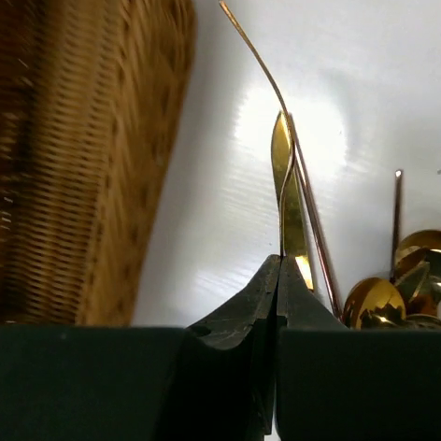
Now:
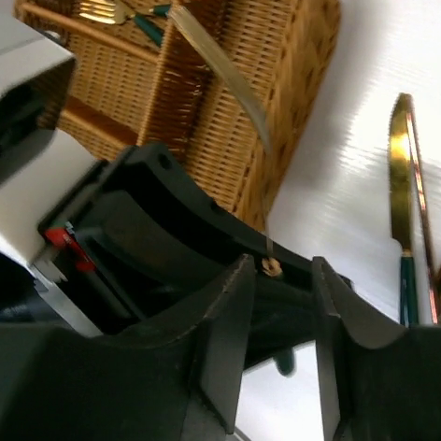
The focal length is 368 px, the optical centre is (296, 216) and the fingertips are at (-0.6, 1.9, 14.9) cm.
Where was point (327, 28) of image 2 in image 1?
[179, 33]
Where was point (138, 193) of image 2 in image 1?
out of view
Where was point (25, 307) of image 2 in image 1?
out of view
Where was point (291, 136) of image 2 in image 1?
[155, 169]
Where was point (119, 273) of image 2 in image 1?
out of view
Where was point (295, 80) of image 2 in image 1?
[145, 107]
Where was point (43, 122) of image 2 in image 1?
out of view
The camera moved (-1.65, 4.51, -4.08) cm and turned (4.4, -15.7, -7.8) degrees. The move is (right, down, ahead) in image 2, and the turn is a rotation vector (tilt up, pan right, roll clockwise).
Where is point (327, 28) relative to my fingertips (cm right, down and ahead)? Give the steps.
Match in image 1: (179, 33)
Lens distortion: small
With the camera's turn undone = (179, 33) rotated by (-4.4, 15.7, 7.8) degrees = (307, 67)
Disparity in y = 67 - 28 = 39 px
Pixels from centre = 67 - 216 = -149 px
Depth = (focal length × move down - pixels from centre × move ahead) / disparity = (368 × 4.51 - (-149) × (-4.08)) / 39 = (1659.68 - 607.92) / 39 = 1051.76 / 39 = 27.0 cm
Right of the camera ≈ 2.3 cm
Down from the camera ≈ -14.0 cm
From the fingertips = (right, down, depth) - fingertips = (2.3, -14.0, 27.0) - (-0.6, 1.9, 14.9) = (2.9, -15.9, 12.1) cm
Is that point where the fingertips would close? no
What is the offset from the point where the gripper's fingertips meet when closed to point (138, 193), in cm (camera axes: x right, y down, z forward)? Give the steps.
Match in image 1: out of view, so can't triangulate
Estimated depth ≈ 15.5 cm
Right of the camera = (x - centre x) × depth / focal length = (138 - 296) × 15.5 / 368 = -6.7 cm
Down from the camera = (y - centre y) × depth / focal length = (193 - 216) × 15.5 / 368 = -1.0 cm
From the fingertips = (right, down, depth) - fingertips = (-6.7, -1.0, 15.5) - (-0.6, 1.9, 14.9) = (-6.1, -2.9, 0.6) cm
Is that point where the fingertips would close? no
